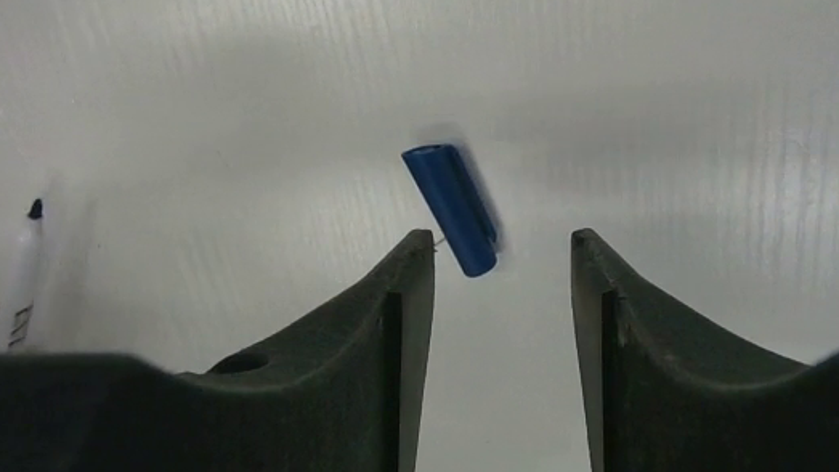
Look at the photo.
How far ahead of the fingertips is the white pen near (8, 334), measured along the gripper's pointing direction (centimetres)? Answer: Roughly 2.1 centimetres.
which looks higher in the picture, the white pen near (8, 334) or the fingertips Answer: The fingertips.
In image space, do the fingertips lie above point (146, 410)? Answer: Yes.
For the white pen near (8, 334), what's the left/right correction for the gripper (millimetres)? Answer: 190 millimetres to the left.
